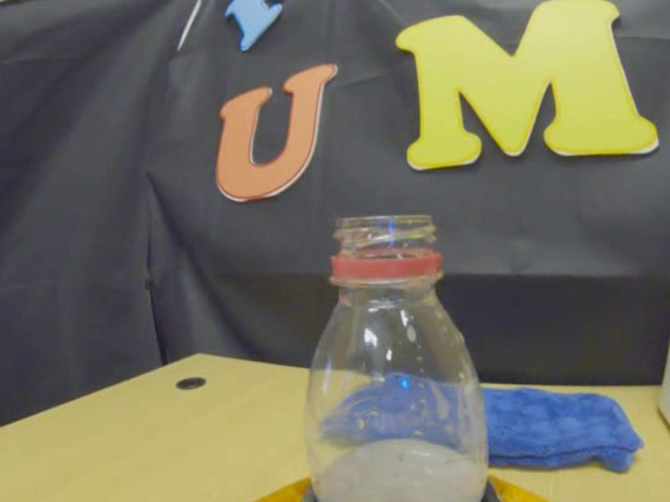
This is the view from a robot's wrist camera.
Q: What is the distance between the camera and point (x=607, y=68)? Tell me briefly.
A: The depth is 40.1 cm.
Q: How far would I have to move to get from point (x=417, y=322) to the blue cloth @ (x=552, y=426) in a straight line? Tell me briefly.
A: Straight line: 36.3 cm.
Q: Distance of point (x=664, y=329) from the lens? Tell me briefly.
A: Maybe 37.2 cm.
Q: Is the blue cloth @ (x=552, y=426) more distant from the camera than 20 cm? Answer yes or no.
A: yes
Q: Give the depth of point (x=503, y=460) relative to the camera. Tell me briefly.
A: I'd estimate 30.7 cm.
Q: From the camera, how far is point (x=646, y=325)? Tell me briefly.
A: It's 38.6 cm away.
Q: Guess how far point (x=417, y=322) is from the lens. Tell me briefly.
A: 9.8 cm, roughly.
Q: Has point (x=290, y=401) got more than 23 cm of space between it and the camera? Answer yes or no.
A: yes
